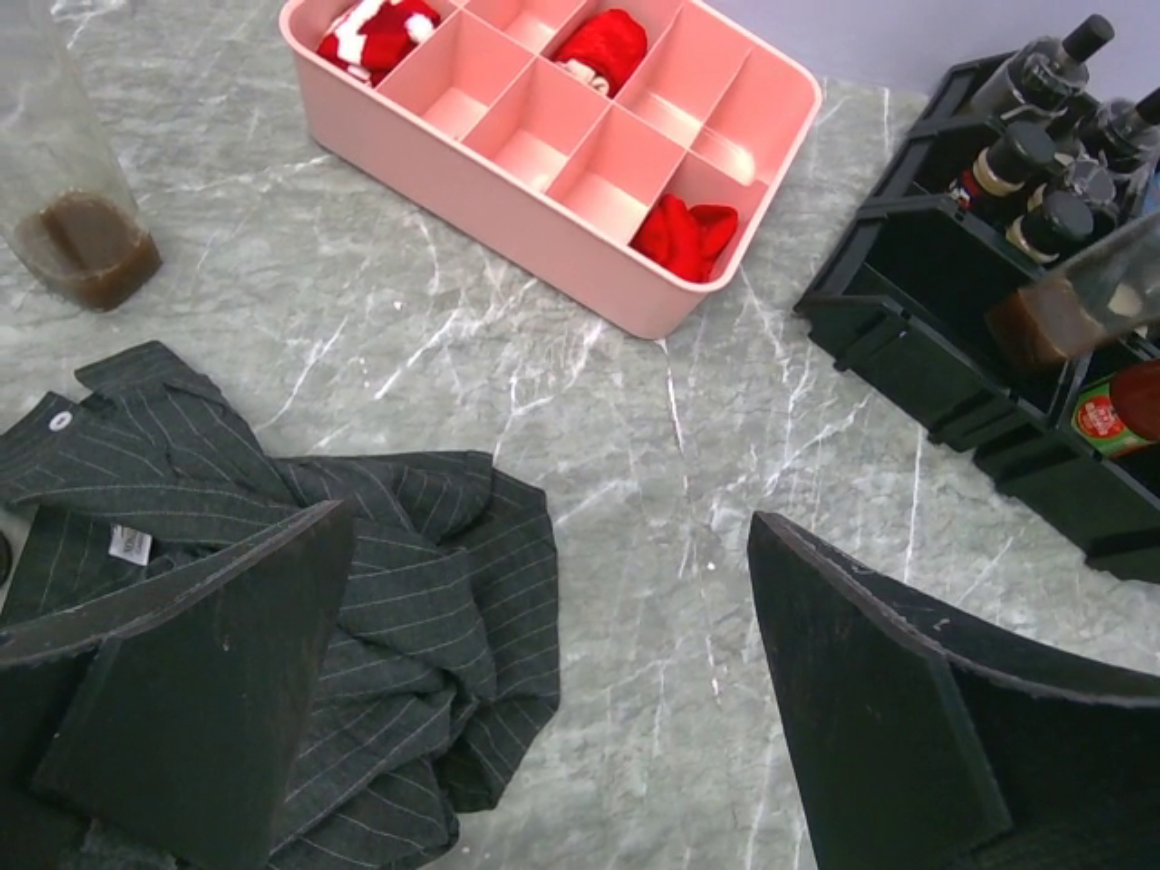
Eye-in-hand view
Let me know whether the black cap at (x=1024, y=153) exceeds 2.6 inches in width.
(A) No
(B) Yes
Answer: (A)
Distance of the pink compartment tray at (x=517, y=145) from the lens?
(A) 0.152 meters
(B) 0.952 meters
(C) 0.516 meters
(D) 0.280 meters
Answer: (C)
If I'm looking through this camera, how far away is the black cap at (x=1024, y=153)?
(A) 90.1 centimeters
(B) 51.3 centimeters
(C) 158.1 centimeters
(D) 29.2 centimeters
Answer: (B)
